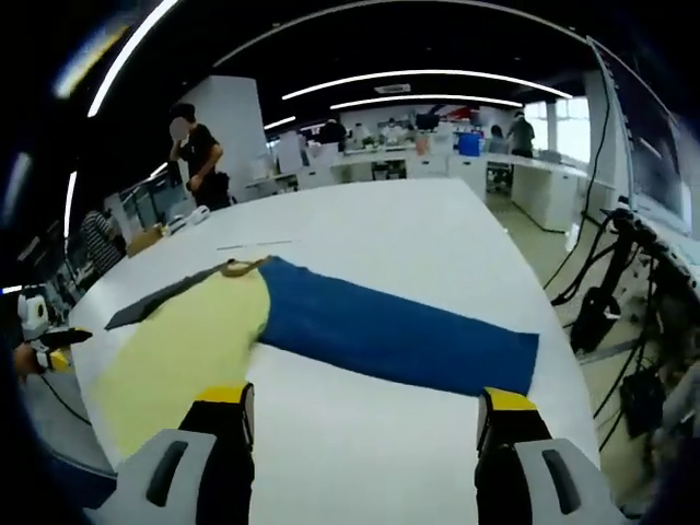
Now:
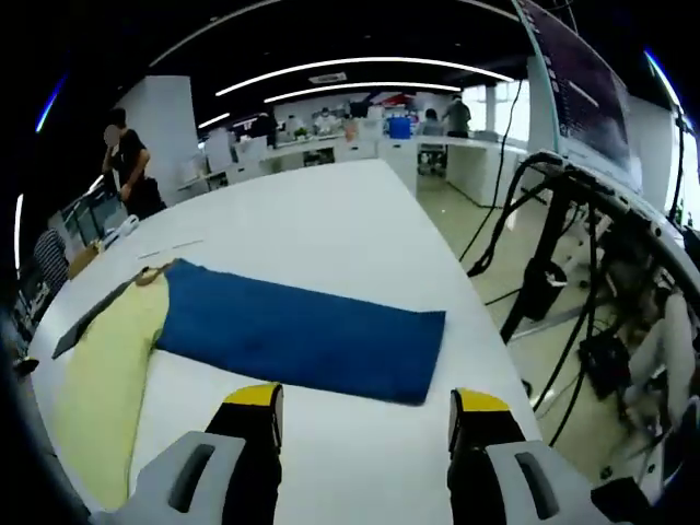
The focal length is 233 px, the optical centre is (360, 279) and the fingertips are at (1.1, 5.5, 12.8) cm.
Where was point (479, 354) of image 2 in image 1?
[561, 377]
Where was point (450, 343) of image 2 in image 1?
[541, 362]
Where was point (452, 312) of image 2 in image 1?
[542, 335]
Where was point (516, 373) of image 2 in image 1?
[589, 401]
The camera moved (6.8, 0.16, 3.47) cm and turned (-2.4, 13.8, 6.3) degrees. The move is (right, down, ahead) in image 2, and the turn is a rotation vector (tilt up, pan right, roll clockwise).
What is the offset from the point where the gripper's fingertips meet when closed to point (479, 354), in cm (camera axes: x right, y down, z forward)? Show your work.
Same point in image 1: (561, 377)
Lens distortion: too large to triangulate
Estimated depth: about 16.6 cm
Right of the camera: about 9.8 cm
Down from the camera: about 6.2 cm
Offset = (right, down, depth) - fingertips = (9.8, 6.2, 16.6) - (1.1, 5.5, 12.8) = (8.7, 0.7, 3.8) cm
Is that point where the fingertips would close? no
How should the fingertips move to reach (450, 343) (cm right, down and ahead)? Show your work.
Same point in image 1: (541, 362)
Lens distortion: too large to triangulate
Estimated depth: about 17.9 cm
Right of the camera: about 7.5 cm
Down from the camera: about 5.4 cm
Offset = (right, down, depth) - fingertips = (7.5, 5.4, 17.9) - (1.1, 5.5, 12.8) = (6.4, -0.1, 5.1) cm
Is that point where the fingertips would close? no
